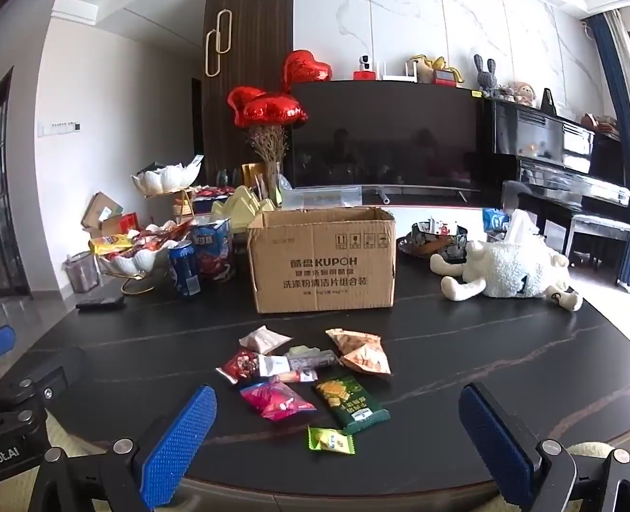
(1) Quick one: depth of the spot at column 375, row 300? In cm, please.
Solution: About 48.3 centimetres
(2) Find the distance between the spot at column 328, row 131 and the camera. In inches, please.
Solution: About 69.3 inches
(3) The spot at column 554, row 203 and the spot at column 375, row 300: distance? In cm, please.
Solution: About 175.2 centimetres
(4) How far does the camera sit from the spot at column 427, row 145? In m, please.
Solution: About 1.723 metres
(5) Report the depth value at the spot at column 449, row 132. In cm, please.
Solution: About 166.6 centimetres
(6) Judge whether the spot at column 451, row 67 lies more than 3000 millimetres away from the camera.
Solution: No
